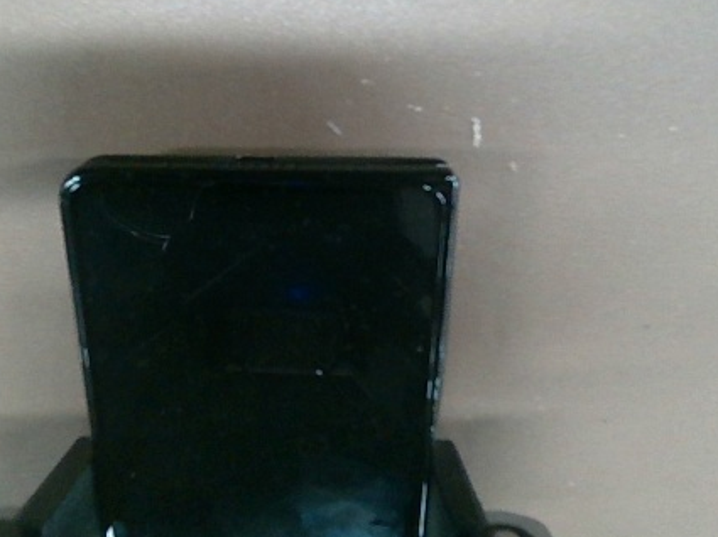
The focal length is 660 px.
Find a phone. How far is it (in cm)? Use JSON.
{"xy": [259, 296], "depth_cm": 12.3}
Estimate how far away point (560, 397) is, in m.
0.151
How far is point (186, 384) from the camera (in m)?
0.130
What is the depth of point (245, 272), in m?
0.121
